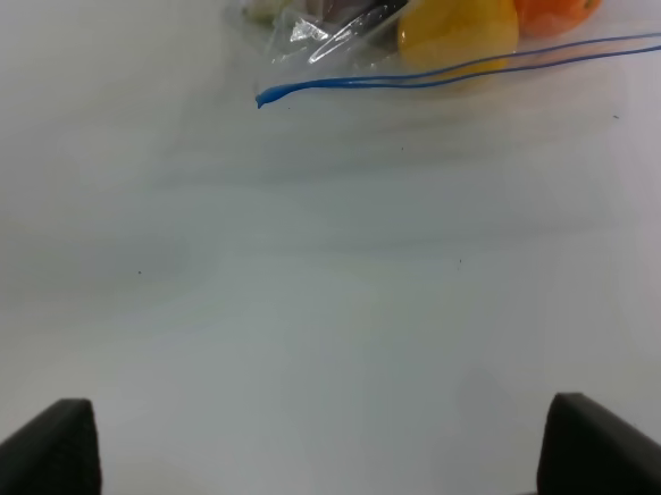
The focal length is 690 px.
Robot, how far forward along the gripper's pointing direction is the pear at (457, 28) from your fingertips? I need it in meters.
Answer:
0.382 meters forward.
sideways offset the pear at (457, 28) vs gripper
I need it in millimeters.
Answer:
My estimate is 100 millimeters to the right.
